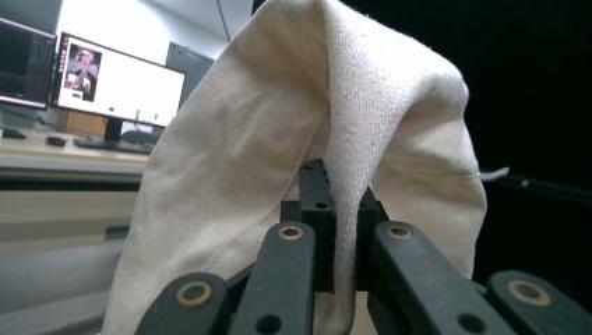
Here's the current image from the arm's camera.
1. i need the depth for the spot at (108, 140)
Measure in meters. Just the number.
1.82
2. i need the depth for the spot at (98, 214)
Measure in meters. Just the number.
1.45
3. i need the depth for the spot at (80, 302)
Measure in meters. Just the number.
1.53
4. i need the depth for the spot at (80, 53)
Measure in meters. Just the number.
1.54
